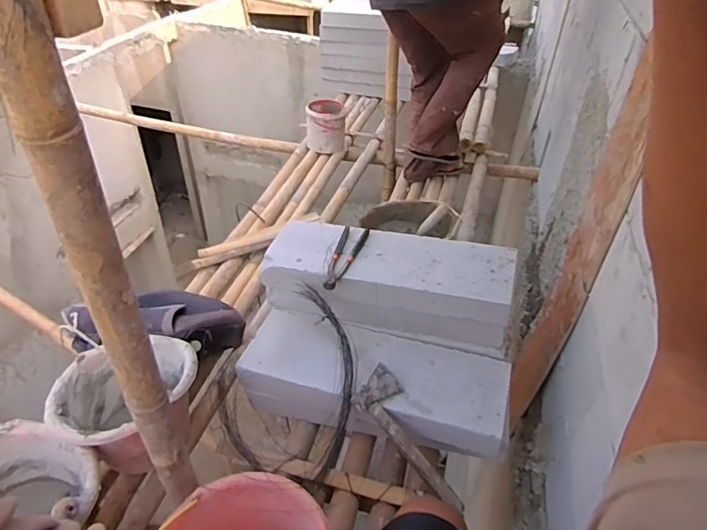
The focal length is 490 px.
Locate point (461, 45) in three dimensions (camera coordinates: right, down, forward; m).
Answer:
(0.368, -0.752, 1.664)

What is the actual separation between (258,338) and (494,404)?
1.845 feet

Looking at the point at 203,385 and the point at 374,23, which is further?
the point at 374,23

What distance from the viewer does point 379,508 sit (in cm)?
103.6

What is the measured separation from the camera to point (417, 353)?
1.150 metres

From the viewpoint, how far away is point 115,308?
61.2 centimetres

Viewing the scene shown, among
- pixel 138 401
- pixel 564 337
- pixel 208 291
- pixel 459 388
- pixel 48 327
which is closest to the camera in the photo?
pixel 138 401

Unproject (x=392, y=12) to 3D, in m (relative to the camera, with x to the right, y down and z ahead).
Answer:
(0.131, -0.845, 1.626)

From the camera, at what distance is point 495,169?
93.94 inches

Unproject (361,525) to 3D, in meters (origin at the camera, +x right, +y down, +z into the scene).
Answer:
(0.017, 0.560, 1.047)

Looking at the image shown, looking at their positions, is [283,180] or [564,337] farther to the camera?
[283,180]

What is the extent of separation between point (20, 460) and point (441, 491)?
0.835 meters

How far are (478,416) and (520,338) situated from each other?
2.129ft

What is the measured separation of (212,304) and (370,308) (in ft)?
1.460

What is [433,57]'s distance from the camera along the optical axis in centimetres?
177.0

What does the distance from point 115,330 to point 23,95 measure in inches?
12.14

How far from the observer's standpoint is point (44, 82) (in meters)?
0.431

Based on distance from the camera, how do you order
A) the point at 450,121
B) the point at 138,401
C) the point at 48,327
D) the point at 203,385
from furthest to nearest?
the point at 48,327 → the point at 450,121 → the point at 203,385 → the point at 138,401

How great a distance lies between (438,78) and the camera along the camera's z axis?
1.831 meters

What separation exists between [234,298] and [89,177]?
107.1cm

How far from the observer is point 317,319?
1.185 metres

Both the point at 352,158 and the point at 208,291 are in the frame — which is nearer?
the point at 208,291

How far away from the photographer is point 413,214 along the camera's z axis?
61.13 inches
